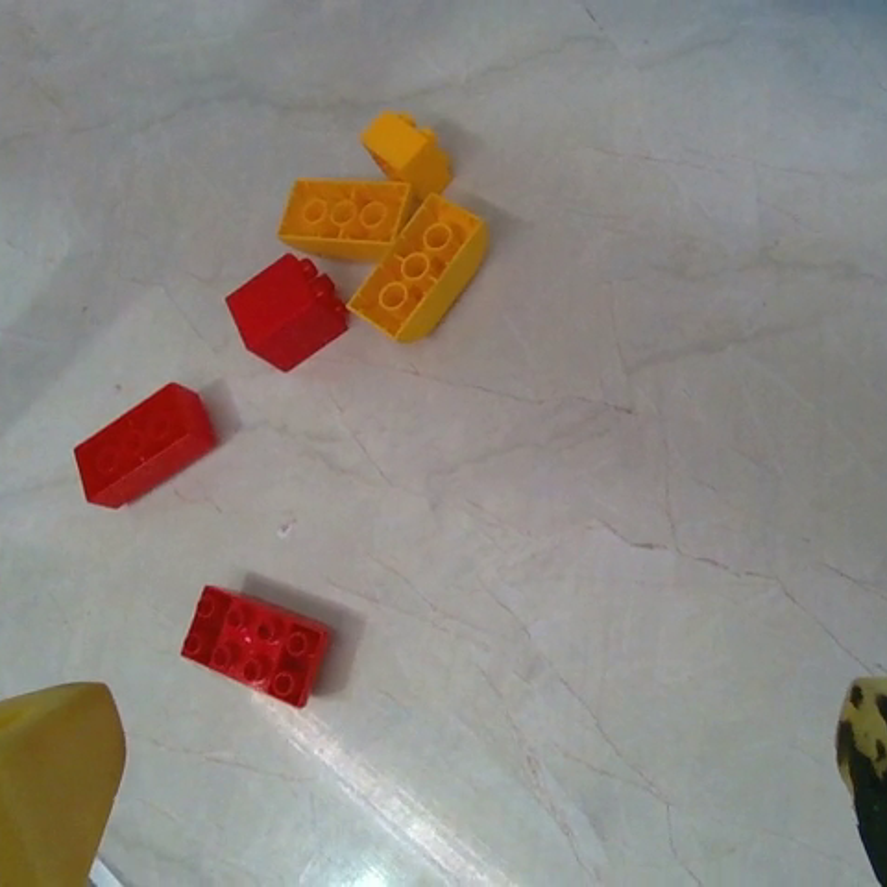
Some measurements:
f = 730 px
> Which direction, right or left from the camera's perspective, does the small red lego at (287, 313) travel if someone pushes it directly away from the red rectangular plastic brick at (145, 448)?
right
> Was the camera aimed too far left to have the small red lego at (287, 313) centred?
no
